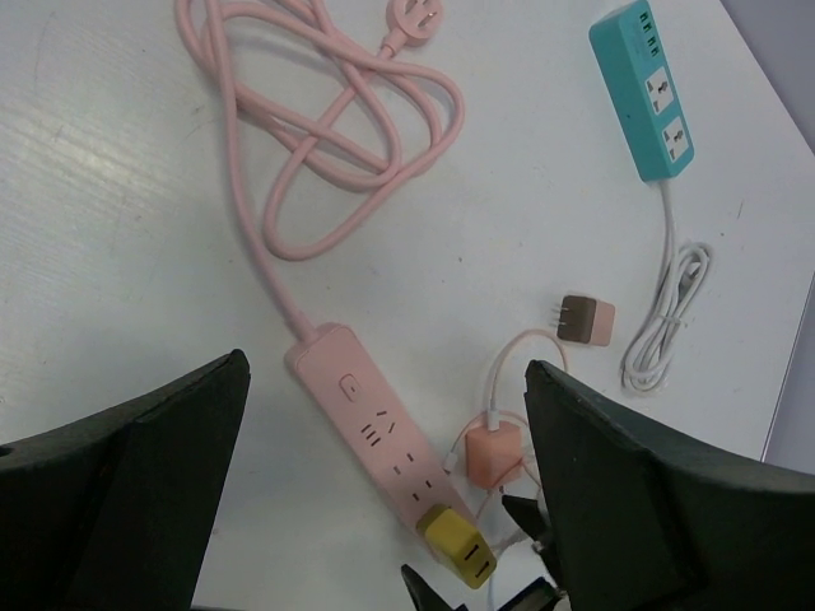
**Question:** Is 5.2 cm forward too far, in the sense that the gripper's fingertips would go past the pink power strip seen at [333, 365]?
A) Yes
B) No
**Answer:** B) No

**Question:** If the robot picked up the yellow plug, which horizontal direction would it need to carry it to reach the pink power strip?
A) right
B) left
**Answer:** B) left

**Question:** In the image, does the yellow plug appear up or down from the pink power strip?
A) up
B) down
**Answer:** B) down

